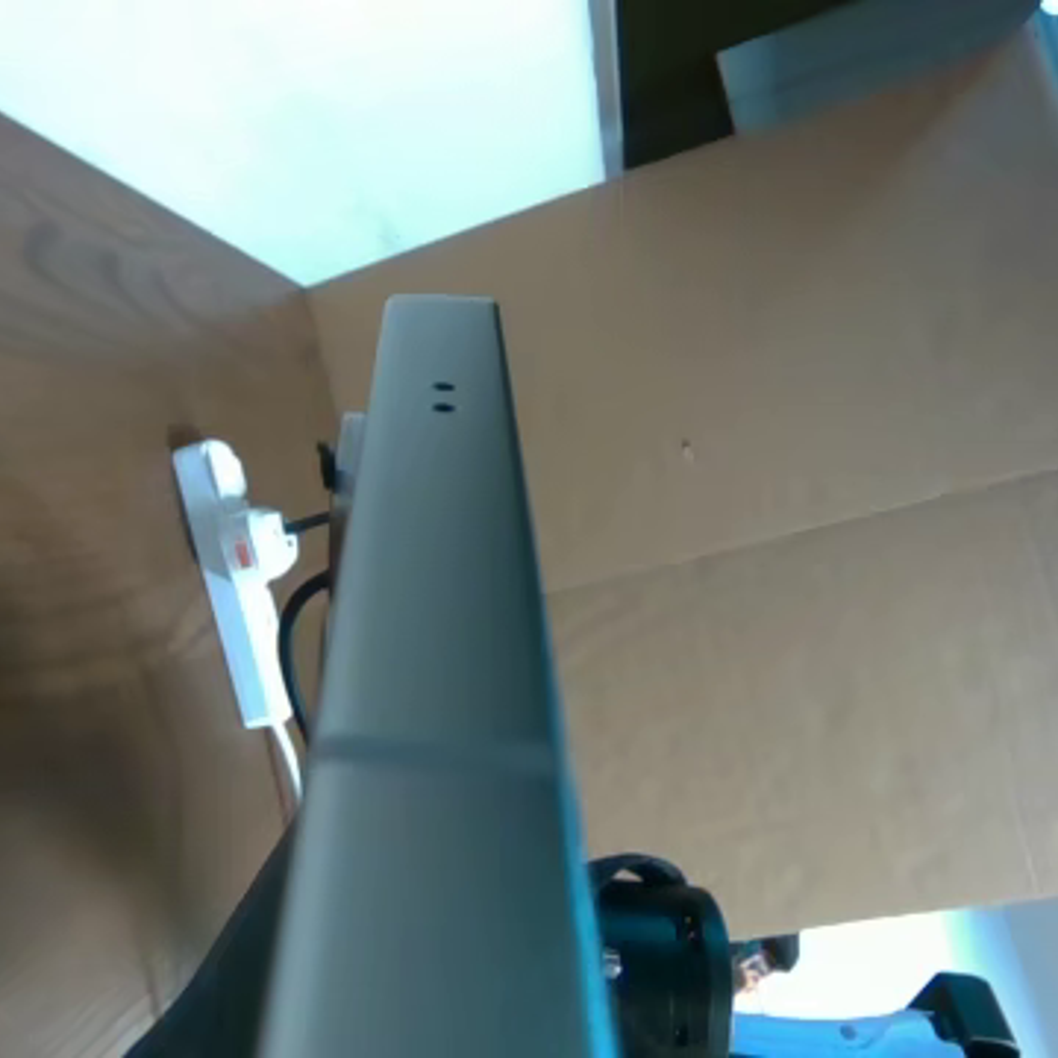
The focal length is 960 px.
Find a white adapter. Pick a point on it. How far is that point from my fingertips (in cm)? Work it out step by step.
Where the fingertips would meet: at (398, 867), depth ≈ 9.5 cm
White adapter: at (245, 545), depth ≈ 65.2 cm
Forward = object depth - fingertip depth = 65.2 - 9.5 = 55.7 cm
Right of the fingertips ≈ -11.0 cm
Down from the fingertips ≈ -2.3 cm
Distance = √(forward² + right² + down²) = √(55.7² + (-11.0)² + (-2.3)²) = 56.8 cm
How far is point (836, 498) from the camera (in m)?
0.944
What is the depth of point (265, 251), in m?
0.956
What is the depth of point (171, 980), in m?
0.517
